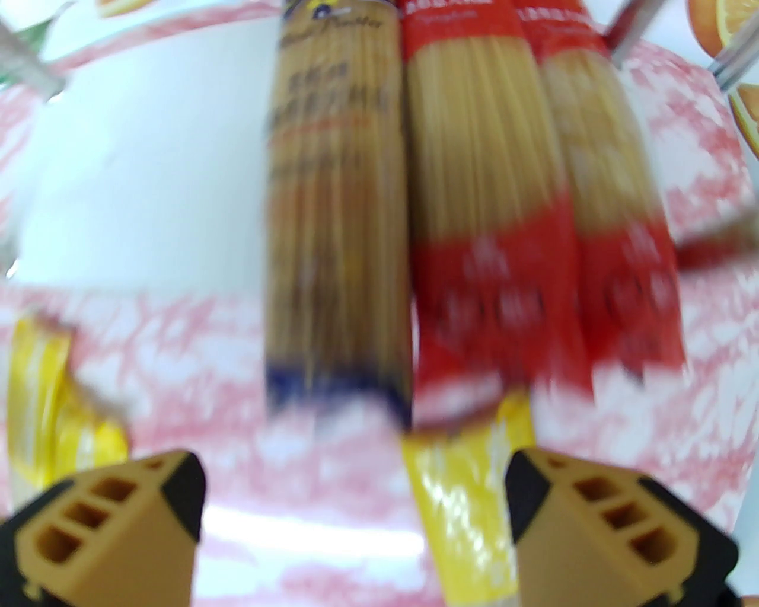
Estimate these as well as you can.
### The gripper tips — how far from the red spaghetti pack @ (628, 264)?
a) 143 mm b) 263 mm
a

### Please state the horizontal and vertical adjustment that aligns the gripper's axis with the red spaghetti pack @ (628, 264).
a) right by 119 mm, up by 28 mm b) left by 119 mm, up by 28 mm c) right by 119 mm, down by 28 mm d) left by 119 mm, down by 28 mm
a

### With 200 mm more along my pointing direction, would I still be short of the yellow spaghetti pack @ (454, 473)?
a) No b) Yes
a

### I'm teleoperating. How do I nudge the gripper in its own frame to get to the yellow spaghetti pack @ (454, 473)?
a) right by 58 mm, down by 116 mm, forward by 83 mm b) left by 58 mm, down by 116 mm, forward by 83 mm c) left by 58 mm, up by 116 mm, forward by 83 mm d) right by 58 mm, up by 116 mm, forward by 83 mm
a

